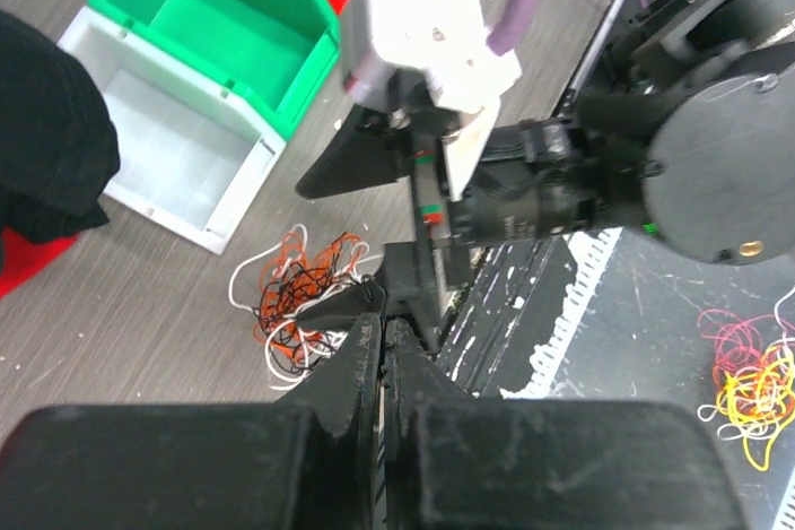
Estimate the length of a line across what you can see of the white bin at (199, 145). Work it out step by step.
True size: about 12.1 cm
Edges: (111, 197), (188, 67)
Apparent size = sqrt((188 - 111)^2 + (197 - 67)^2) = 151 px
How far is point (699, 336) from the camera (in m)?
0.564
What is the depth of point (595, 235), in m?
0.545
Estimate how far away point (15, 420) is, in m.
0.419
